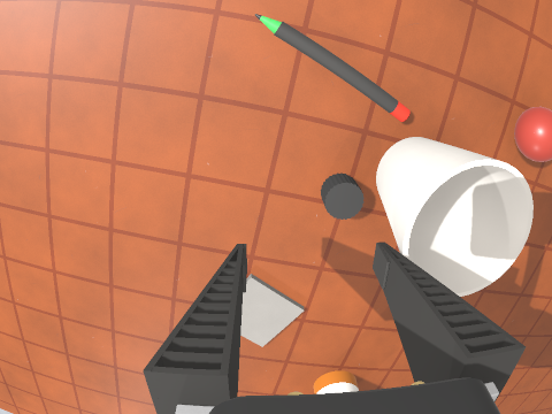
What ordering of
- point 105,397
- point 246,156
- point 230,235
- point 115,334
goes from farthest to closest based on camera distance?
point 105,397
point 115,334
point 230,235
point 246,156

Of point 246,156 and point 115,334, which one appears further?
point 115,334

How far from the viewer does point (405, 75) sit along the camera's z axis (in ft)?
0.715

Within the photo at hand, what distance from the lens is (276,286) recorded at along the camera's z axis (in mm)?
281

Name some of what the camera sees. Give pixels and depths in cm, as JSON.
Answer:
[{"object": "tile", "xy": [266, 311], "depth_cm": 28.5}, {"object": "pen", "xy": [336, 67], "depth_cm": 20.6}, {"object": "cap", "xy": [342, 196], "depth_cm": 23.2}, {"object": "cup", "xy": [458, 214], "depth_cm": 22.6}, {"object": "ball", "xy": [539, 133], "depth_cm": 20.1}]

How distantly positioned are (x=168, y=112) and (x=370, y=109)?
0.424ft

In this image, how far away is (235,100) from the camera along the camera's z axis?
8.72 inches

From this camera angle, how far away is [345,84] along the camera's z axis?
220mm

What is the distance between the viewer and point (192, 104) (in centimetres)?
22.1

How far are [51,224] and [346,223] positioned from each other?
226mm

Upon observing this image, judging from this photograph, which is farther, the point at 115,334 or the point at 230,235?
the point at 115,334

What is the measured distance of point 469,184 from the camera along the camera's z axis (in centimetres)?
21.8

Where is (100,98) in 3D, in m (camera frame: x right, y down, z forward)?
(-0.114, -0.071, 0.215)

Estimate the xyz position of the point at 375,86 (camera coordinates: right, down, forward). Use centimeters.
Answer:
(6.1, -7.3, 21.2)

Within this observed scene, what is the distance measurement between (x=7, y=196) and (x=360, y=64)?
278mm

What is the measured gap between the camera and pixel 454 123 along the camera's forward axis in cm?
23.2

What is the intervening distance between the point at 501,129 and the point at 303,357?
254mm

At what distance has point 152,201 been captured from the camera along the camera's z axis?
247 millimetres
